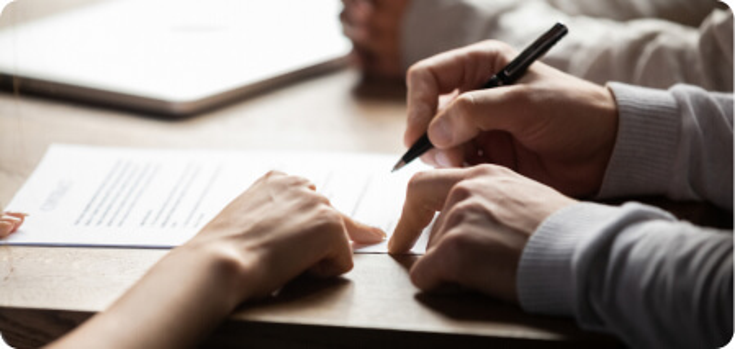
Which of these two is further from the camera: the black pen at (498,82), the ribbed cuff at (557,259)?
the black pen
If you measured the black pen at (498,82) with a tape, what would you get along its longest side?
0.15 m
